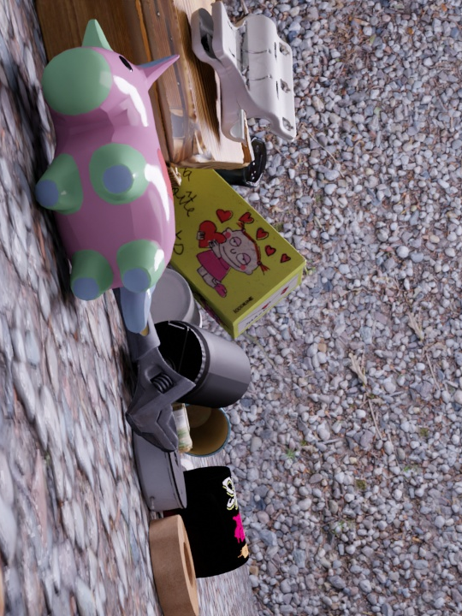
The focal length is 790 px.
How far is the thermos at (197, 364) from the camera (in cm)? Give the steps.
Edges: (162, 356), (248, 357)
Actual size parallel to the image plane ~ 9.6 cm
Size in pixels = sqrt((248 - 162)**2 + (357 - 356)**2) = 86 px
Distance from the camera = focal length * actual size / size in pixels = 790 * 9.6 / 86 = 88.2 cm
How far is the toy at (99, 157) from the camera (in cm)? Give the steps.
Edges: (95, 19), (89, 300)
Actual size parallel to the image plane ~ 21.9 cm
Size in pixels = sqrt((95 - 89)**2 + (300 - 19)**2) = 281 px
Distance from the camera = focal length * actual size / size in pixels = 790 * 21.9 / 281 = 61.6 cm
